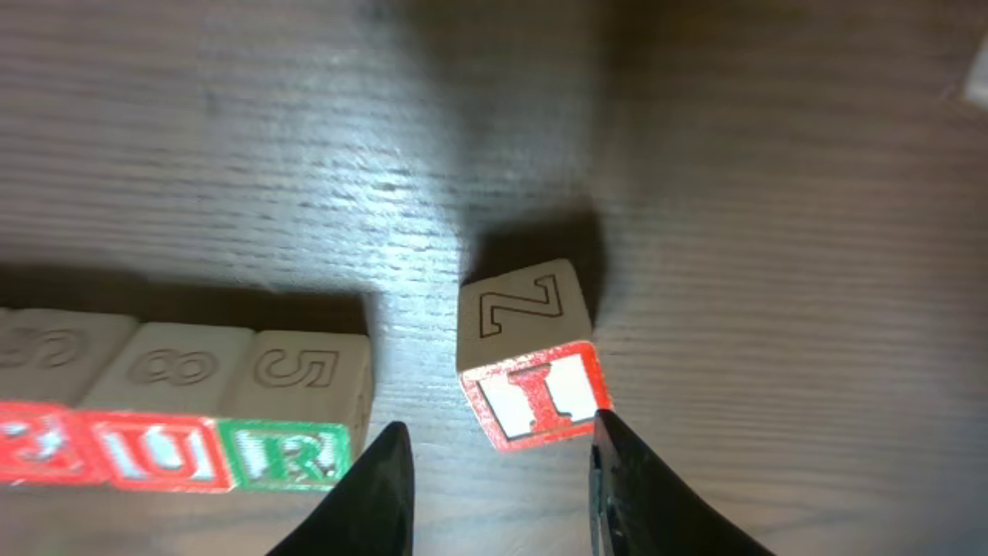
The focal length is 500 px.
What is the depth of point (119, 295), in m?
0.13
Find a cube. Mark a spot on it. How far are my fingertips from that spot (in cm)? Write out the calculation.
Where the fingertips would meet: pixel (488, 459), depth: about 9.5 cm
Cube: pixel (533, 385), depth: about 11.1 cm
Forward = object depth - fingertip depth = 11.1 - 9.5 = 1.6 cm
Right of the fingertips: about 1.0 cm
Down from the fingertips: about -1.1 cm
Total distance = sqrt(forward^2 + right^2 + down^2) = sqrt(1.6^2 + 1.0^2 + (-1.1)^2) = 2.2 cm
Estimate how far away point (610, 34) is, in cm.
9.6
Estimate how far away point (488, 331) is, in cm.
11.4
